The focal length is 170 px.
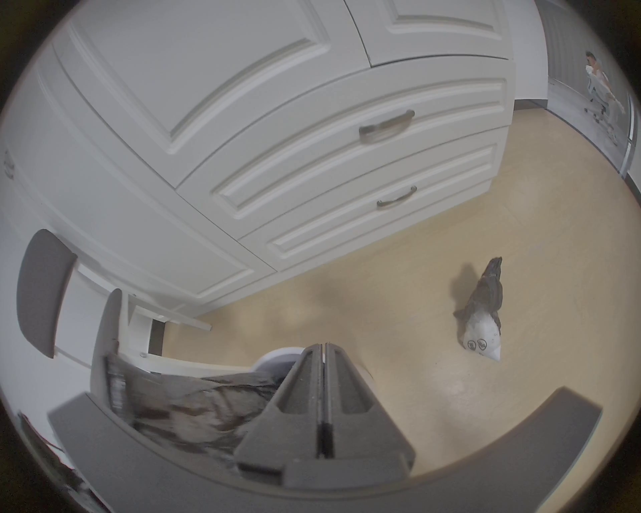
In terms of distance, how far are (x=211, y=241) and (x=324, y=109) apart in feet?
1.22

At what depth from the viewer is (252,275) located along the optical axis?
0.53 m

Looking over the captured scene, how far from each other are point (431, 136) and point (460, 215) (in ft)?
1.03

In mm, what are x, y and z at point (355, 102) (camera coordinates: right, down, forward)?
(56, -243, 214)

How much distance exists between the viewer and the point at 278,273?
0.56 m

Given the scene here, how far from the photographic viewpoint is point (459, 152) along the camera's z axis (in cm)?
30.7

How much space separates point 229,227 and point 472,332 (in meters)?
0.59

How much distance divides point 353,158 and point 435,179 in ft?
0.78

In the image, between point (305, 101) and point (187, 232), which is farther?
point (187, 232)

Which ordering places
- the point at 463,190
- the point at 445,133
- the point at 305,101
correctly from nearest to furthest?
the point at 305,101
the point at 445,133
the point at 463,190

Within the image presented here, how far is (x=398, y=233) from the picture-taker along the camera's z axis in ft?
1.72

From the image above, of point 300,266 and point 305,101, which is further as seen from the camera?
point 300,266

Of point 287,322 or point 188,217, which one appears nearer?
point 188,217

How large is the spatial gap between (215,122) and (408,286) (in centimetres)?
54.8

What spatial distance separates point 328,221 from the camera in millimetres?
415

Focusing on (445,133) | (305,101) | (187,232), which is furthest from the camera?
(187,232)

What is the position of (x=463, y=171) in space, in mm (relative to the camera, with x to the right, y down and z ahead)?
(388, -232, 357)

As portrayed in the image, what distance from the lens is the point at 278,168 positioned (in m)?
0.28

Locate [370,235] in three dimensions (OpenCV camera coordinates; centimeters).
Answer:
(15.2, -6.6, 50.9)

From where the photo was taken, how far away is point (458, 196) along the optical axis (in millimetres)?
439

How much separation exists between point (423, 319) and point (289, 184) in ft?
1.45

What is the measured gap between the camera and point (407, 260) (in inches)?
18.68

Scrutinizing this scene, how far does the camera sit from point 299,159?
0.28m
